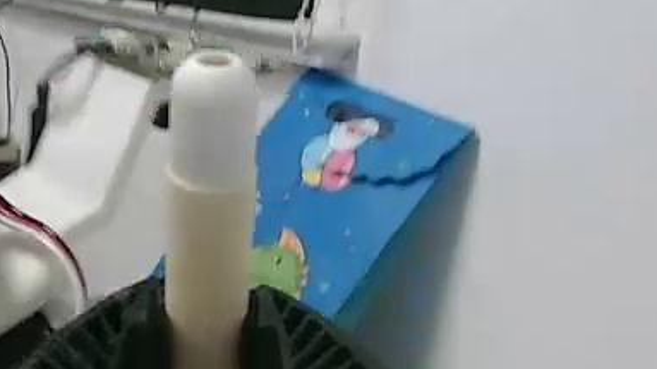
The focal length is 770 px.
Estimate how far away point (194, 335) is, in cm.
12.0
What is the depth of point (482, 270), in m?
0.553
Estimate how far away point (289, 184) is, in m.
0.620
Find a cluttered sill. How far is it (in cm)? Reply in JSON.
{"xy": [62, 12], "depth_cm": 109.8}
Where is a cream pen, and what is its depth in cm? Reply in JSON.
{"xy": [210, 201], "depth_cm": 11.1}
